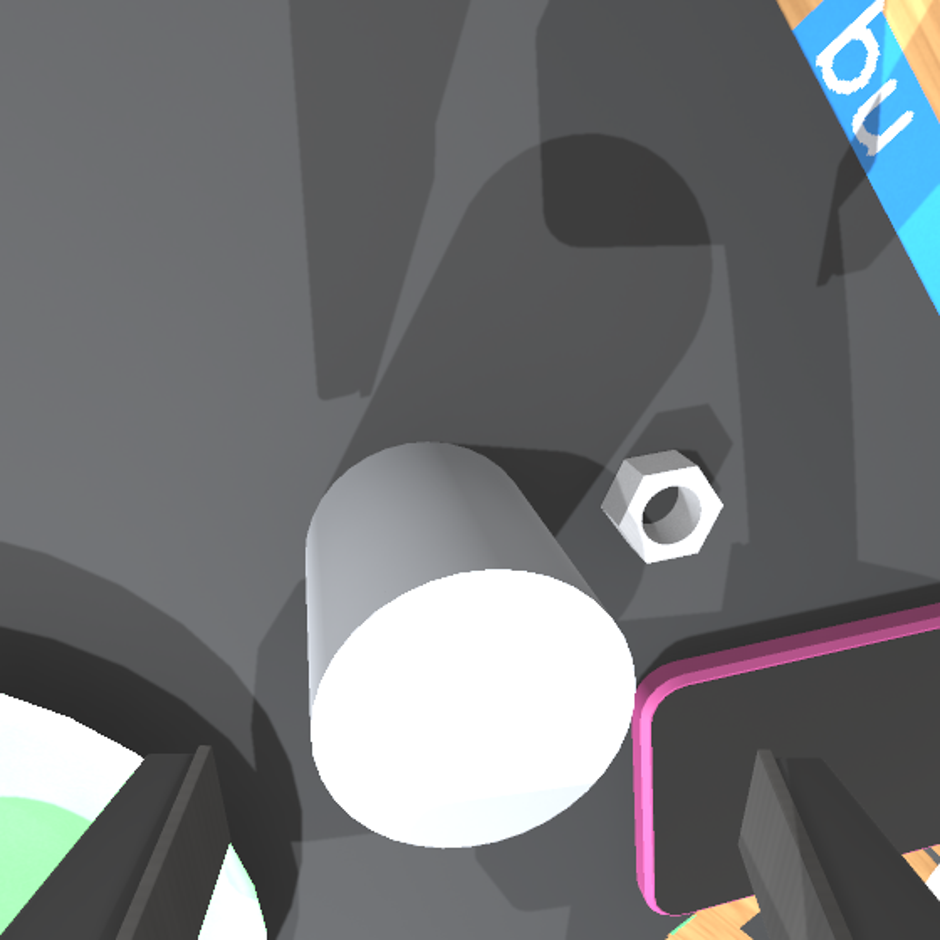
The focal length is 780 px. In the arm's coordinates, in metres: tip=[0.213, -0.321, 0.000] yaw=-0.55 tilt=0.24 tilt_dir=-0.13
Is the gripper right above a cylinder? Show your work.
Cylinder: at (454, 653)
Going straight down, the gripper lands at: (471, 757)
Error right in the picture ~ -0.002 m
Error up in the picture ~ 0.017 m
Picture right, in the arm's axes = (cos(yaw), sin(yaw)) = (cos(-0.55), sin(-0.55)) = (0.853, -0.523)
Picture up, in the arm's axes = (-sin(yaw), cos(yaw)) = (0.523, 0.853)
Move = error right * picture right + error up * picture up = -0.002 * (0.853, -0.523) + 0.017 * (0.523, 0.853) = (0.007, 0.016) m
Target = tip + move = (0.213, -0.321) + (0.007, 0.016) = (0.220, -0.305) m
Length of the move = sqrt(0.007**2 + 0.016**2) = 0.017 m
Lined up (within 0.02 m)? 0.017 < 0.02, so yes
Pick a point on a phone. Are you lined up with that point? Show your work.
Phone: at (789, 709)
Going straight down, the gripper lands at: (471, 757)
Error right in the picture ~ 0.086 m
Error up in the picture ~ -0.040 m, after correcting for the viewing angle (in raw pixels, the point is above the landing spot)
Picture right, in the arm's axes = (cos(yaw), sin(yaw)) = (cos(-0.55), sin(-0.55)) = (0.853, -0.523)
Picture up, in the arm's axes = (-sin(yaw), cos(yaw)) = (0.523, 0.853)
Move = error right * picture right + error up * picture up = 0.086 * (0.853, -0.523) + (-0.040) * (0.523, 0.853) = (0.052, -0.079) m
Target = tip + move = (0.213, -0.321) + (0.052, -0.079) = (0.265, -0.400) m
Length of the move = sqrt(0.052**2 + (-0.079)**2) = 0.095 m
Lined up (within 0.02 m)? 0.095 >= 0.02, so no
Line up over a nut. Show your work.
Nut: at (678, 522)
Going straight down, the gripper lands at: (471, 757)
Error right in the picture ~ 0.055 m
Error up in the picture ~ 0.010 m
Picture right, in the arm's axes = (cos(yaw), sin(yaw)) = (cos(-0.55), sin(-0.55)) = (0.853, -0.523)
Picture up, in the arm's axes = (-sin(yaw), cos(yaw)) = (0.523, 0.853)
Move = error right * picture right + error up * picture up = 0.055 * (0.853, -0.523) + 0.010 * (0.523, 0.853) = (0.052, -0.020) m
Target = tip + move = (0.213, -0.321) + (0.052, -0.020) = (0.265, -0.341) m
Length of the move = sqrt(0.052**2 + (-0.020)**2) = 0.056 m
Lined up before moving (within 0.02 m)? 0.056 >= 0.02, so no
